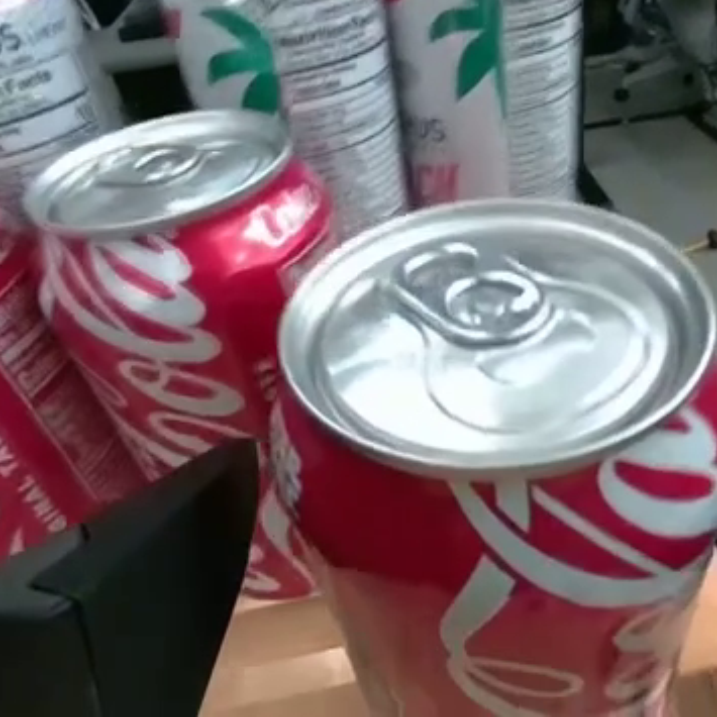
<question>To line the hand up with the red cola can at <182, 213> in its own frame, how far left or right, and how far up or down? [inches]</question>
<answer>Move the gripper 2.2in left and 1.5in up.</answer>
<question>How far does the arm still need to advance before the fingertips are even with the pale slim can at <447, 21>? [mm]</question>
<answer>92mm or so.</answer>
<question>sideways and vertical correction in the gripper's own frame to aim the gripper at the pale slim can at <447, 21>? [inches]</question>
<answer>Shift 0.3in left and 3.0in up.</answer>
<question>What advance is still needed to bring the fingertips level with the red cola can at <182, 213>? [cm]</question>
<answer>2.2cm forward.</answer>
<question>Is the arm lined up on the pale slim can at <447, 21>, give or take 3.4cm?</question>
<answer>No.</answer>
